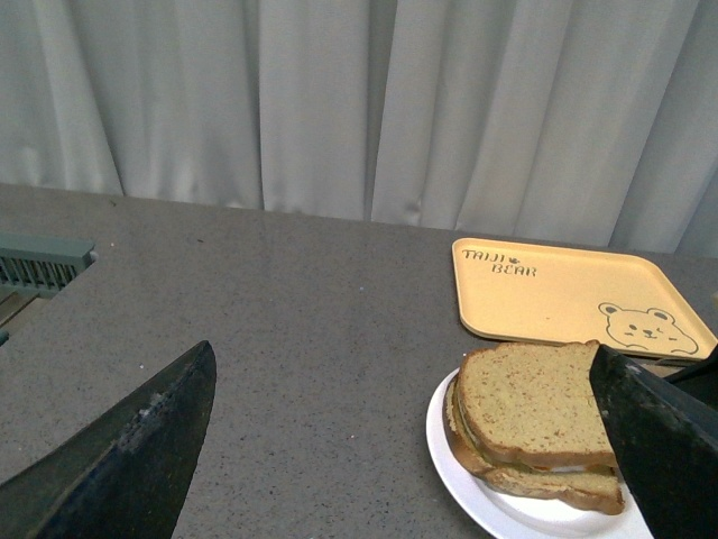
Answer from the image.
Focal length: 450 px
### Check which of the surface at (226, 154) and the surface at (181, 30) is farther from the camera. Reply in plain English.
That's the surface at (226, 154).

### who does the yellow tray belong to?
i can't tell who owns the tray from a photo.

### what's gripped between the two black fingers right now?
nothing, they're wide open

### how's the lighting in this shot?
it's fairly soft and even, and bright enough to see everything on the table.

